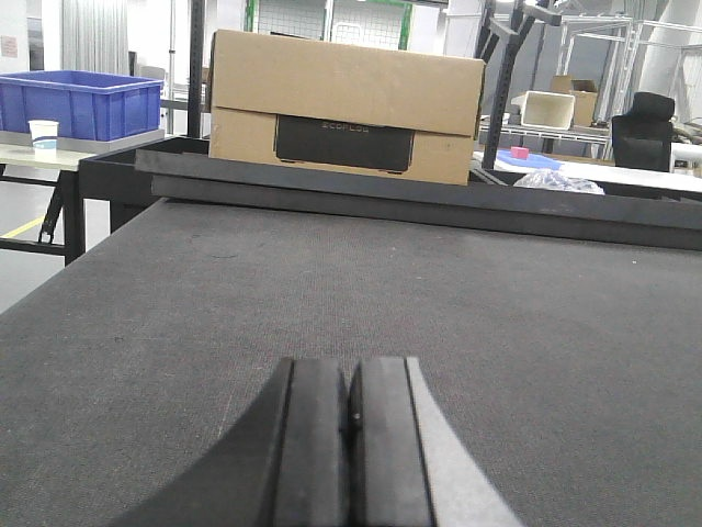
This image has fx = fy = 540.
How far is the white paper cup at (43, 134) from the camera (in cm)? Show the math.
Actual size ≈ 9.0 cm
Edge pixels: (43, 120), (43, 156)
Size in pixels = 156 - 120 = 36 px
Depth = focal length * actual size / size in pixels = 540 * 9.0 / 36 = 135.0 cm
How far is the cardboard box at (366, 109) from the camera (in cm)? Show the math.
Actual size ≈ 45.5 cm
Edge pixels: (212, 93), (478, 122)
Size in pixels = sqrt((478 - 212)^2 + (122 - 93)^2) = 268 px
Depth = focal length * actual size / size in pixels = 540 * 45.5 / 268 = 91.7 cm
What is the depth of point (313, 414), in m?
0.091
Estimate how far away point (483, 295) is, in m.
0.658
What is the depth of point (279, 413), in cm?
9.2
